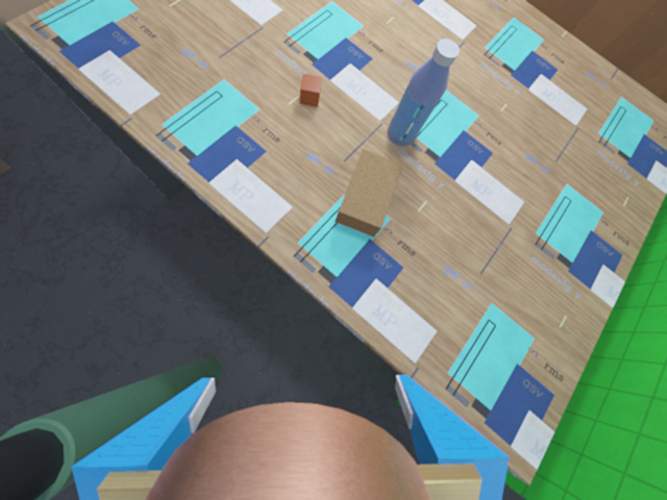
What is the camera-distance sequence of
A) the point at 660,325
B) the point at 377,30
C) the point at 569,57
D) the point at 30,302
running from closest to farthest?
1. the point at 660,325
2. the point at 377,30
3. the point at 569,57
4. the point at 30,302

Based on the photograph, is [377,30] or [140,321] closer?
[377,30]

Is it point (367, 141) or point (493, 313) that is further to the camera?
point (367, 141)

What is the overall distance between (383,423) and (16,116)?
6.040 feet

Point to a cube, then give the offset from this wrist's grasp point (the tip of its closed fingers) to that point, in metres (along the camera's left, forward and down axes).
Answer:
(311, 90), offset (0.024, 0.338, -0.337)

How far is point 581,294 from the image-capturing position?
48.4 centimetres

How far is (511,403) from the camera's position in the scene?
16.56 inches

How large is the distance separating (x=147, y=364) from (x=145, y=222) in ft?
1.69

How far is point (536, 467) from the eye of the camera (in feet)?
1.32

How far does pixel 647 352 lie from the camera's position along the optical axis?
0.46m

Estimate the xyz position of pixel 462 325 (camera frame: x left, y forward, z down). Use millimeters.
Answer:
(-201, 442, 118)

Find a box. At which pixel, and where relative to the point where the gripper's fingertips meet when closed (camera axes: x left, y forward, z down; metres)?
(369, 194), offset (-0.068, 0.290, -0.151)

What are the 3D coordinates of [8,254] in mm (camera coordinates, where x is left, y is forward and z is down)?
(1135, 988, 16)

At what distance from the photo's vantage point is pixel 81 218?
1.05 meters

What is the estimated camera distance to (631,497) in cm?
35.6

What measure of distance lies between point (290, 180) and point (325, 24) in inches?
14.02

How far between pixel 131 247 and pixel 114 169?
1.109ft

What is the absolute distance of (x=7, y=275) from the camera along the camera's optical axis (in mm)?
971

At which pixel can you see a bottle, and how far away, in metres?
[422,94], 0.403 metres

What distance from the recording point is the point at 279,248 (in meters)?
0.43
